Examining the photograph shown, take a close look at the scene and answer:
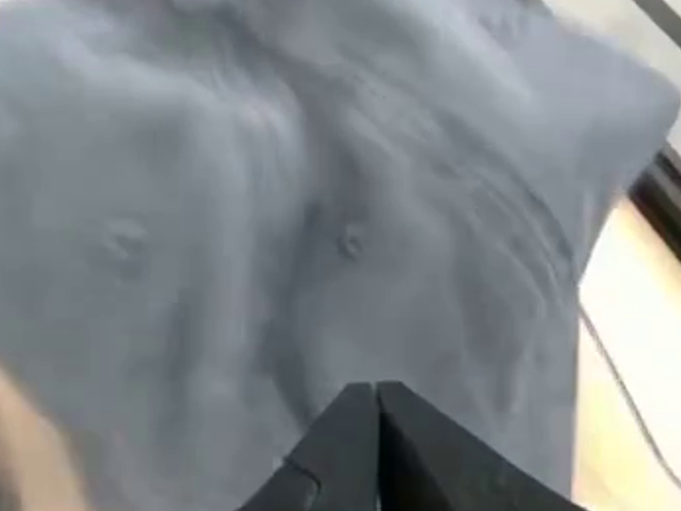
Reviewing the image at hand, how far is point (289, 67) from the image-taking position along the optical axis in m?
0.136

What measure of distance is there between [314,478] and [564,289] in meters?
0.083

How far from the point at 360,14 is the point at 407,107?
0.023m

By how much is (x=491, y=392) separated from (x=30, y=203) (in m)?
0.101

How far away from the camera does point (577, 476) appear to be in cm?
24.4

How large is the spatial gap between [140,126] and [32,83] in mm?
24

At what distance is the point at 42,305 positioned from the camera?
0.122 meters

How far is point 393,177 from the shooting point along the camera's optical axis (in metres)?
0.128

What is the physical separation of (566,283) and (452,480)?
0.249ft

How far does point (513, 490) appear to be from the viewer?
0.217ft

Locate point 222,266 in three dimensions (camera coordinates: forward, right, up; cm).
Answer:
(12.3, -2.3, -0.2)

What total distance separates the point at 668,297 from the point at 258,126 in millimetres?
225

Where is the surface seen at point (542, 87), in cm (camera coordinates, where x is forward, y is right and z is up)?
(13.3, 4.1, 3.4)

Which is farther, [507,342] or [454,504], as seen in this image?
[507,342]

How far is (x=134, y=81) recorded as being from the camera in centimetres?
12.6

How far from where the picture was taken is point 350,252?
0.420 ft

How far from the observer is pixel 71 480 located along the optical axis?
230mm

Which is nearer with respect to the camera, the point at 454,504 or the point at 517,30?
the point at 454,504

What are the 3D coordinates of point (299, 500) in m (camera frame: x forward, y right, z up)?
(0.063, -0.004, -0.025)

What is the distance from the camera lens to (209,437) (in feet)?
0.407
